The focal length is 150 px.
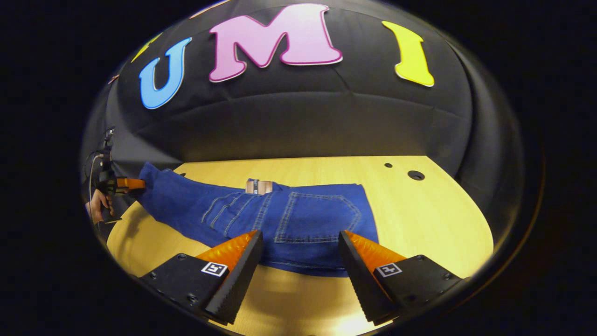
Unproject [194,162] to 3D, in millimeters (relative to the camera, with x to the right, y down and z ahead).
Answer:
(-513, -40, 595)

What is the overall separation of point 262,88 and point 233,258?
0.417 metres

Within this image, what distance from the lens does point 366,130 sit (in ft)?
1.302

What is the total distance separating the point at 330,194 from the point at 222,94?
0.438m

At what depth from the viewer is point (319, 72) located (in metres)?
0.294

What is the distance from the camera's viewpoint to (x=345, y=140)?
1.427 feet

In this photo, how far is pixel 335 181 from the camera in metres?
0.365

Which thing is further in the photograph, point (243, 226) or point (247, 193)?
point (247, 193)

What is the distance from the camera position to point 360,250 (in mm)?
97

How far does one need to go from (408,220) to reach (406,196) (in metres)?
0.081

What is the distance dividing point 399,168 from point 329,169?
225 millimetres

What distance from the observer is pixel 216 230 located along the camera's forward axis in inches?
8.09

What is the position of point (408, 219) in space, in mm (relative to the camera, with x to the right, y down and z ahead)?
(219, 111, 209)

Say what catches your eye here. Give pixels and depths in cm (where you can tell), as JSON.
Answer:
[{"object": "jeans", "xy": [260, 215], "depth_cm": 23.5}, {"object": "back pocket", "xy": [317, 217], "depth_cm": 22.7}, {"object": "wooden table", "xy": [420, 215]}]

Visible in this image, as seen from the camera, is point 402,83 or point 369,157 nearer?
point 402,83

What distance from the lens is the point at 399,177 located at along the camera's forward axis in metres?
0.334

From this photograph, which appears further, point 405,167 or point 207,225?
point 405,167

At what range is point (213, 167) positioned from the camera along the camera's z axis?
20.35 inches
